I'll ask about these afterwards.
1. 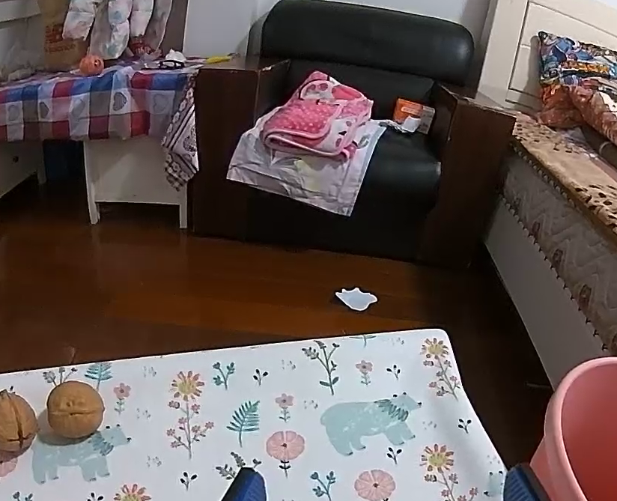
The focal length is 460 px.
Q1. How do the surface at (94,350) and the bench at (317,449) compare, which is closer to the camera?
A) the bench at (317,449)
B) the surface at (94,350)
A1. A) the bench at (317,449)

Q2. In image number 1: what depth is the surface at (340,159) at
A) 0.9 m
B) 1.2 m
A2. B) 1.2 m

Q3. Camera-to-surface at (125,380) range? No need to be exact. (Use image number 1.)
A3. 0.3 m

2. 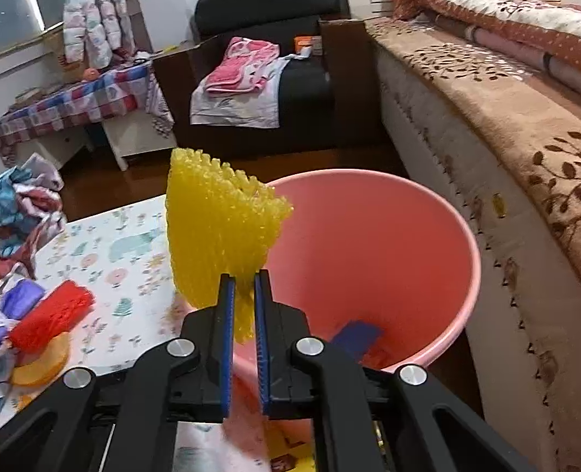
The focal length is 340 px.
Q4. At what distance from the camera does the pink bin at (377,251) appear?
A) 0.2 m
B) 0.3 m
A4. B) 0.3 m

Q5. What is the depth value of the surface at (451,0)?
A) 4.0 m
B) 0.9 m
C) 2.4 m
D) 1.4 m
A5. B) 0.9 m

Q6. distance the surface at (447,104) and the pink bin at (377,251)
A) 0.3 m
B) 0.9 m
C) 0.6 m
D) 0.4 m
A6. D) 0.4 m

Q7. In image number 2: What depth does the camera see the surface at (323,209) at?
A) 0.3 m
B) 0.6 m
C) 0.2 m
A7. A) 0.3 m

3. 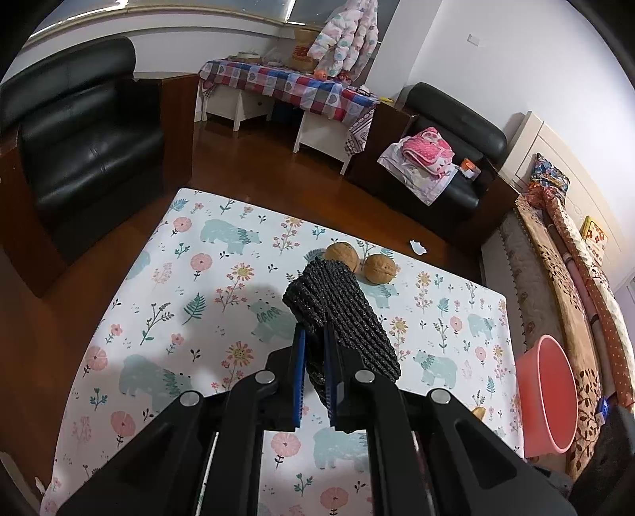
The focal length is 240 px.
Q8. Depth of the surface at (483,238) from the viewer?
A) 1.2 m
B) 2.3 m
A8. A) 1.2 m

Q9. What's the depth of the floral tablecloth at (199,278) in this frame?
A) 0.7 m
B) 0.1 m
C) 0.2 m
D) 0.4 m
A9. C) 0.2 m

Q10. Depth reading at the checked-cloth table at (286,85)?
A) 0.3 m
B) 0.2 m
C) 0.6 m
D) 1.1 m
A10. D) 1.1 m

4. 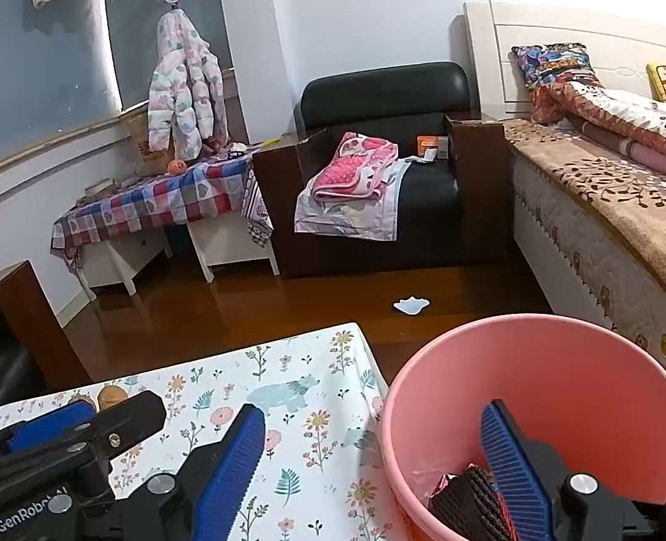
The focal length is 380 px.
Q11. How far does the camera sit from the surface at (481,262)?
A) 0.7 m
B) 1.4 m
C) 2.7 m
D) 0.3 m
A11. B) 1.4 m

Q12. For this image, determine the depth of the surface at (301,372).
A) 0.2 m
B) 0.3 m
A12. B) 0.3 m

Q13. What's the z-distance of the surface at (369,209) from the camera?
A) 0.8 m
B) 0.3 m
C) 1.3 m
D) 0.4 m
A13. C) 1.3 m

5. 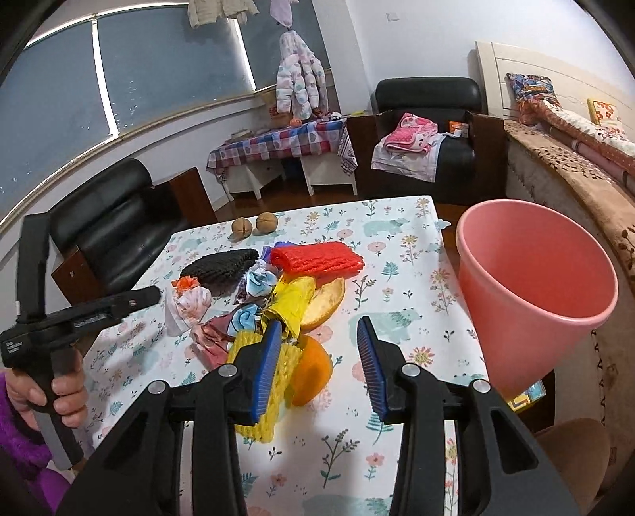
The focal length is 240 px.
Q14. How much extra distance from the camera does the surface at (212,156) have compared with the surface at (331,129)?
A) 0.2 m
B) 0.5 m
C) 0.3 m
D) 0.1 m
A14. B) 0.5 m

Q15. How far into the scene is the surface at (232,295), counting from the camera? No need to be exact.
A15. 0.3 m

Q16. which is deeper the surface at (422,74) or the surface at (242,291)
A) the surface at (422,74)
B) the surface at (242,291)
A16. A) the surface at (422,74)

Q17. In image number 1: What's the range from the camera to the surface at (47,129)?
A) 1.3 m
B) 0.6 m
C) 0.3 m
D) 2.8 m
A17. A) 1.3 m

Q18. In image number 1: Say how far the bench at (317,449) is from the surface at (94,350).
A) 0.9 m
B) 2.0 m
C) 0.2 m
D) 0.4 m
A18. A) 0.9 m

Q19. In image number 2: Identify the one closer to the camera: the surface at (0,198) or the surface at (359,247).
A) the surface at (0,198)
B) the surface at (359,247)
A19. A) the surface at (0,198)

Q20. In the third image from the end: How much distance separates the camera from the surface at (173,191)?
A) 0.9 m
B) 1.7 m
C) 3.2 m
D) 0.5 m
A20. A) 0.9 m

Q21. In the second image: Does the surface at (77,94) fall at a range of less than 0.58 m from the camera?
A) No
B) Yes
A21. A) No

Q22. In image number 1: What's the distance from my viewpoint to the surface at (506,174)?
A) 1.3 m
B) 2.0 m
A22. A) 1.3 m

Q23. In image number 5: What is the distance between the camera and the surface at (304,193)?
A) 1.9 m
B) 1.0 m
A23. A) 1.9 m

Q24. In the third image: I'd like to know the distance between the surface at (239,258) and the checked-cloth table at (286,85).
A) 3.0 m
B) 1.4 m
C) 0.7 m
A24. B) 1.4 m

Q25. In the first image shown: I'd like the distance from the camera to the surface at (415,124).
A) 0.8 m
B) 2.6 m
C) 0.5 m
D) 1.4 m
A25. D) 1.4 m

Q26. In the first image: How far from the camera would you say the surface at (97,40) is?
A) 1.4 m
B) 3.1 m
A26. A) 1.4 m

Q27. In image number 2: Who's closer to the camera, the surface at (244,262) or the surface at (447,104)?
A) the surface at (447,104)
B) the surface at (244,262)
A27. B) the surface at (244,262)

